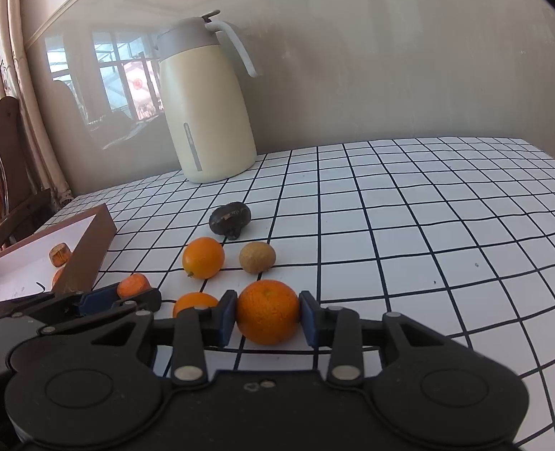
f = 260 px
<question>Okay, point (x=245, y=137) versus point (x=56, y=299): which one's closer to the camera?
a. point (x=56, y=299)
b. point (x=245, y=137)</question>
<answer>a.</answer>
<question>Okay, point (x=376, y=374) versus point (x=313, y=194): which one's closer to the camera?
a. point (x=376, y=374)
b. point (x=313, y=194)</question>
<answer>a.</answer>
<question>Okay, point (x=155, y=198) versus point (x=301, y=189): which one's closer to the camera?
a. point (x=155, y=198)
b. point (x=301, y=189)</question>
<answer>b.</answer>
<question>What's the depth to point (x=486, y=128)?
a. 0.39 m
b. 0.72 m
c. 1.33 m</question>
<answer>a.</answer>
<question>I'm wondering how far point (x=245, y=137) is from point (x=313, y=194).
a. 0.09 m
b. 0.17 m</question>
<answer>b.</answer>
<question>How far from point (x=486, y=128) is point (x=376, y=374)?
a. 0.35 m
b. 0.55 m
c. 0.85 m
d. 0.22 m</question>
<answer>b.</answer>
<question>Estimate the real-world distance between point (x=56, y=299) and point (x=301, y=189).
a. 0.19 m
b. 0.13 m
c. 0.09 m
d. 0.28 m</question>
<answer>d.</answer>
